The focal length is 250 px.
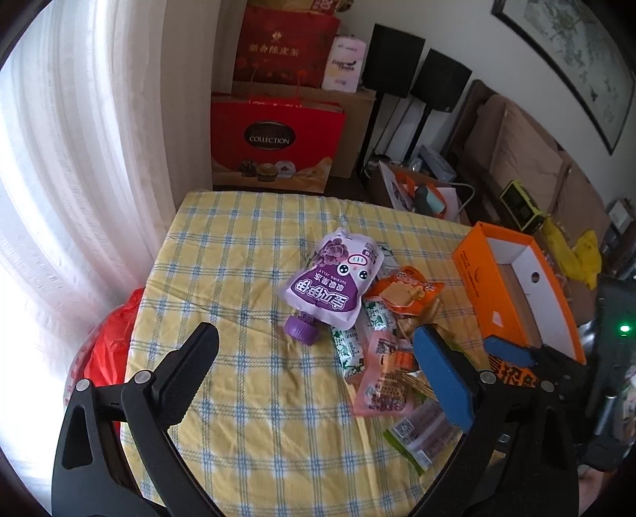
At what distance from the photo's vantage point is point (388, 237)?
12.99 inches

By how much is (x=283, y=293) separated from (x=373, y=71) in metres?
0.694

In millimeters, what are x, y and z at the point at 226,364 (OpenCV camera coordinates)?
(-78, 94, 189)

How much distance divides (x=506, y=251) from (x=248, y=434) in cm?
44.1

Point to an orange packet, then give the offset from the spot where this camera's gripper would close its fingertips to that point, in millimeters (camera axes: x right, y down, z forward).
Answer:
(403, 292), offset (83, 0, 89)

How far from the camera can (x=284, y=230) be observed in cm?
30.0

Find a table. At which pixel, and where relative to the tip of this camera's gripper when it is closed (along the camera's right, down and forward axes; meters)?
[246,255], offset (-0.077, -0.036, 0.137)

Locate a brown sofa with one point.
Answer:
(528,159)

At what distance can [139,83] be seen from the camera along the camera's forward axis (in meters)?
0.146

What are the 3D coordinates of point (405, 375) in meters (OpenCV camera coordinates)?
(0.079, 0.105, 0.189)

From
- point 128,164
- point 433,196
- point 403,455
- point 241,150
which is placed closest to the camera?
point 403,455

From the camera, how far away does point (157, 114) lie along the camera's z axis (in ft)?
0.647

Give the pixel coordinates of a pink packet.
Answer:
(383,379)

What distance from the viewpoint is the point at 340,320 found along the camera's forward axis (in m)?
0.208

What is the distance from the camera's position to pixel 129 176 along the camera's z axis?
0.711 ft

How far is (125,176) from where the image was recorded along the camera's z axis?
0.700 ft

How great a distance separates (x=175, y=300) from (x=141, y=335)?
0.169 ft

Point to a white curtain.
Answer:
(68, 139)

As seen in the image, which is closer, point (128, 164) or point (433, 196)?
point (128, 164)

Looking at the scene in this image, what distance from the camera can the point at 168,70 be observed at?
0.644 ft

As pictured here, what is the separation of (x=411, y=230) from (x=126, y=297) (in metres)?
0.505

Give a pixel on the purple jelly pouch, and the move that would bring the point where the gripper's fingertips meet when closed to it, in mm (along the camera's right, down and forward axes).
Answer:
[334, 284], offset (18, -9, 96)

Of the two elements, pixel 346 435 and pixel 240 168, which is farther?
pixel 240 168
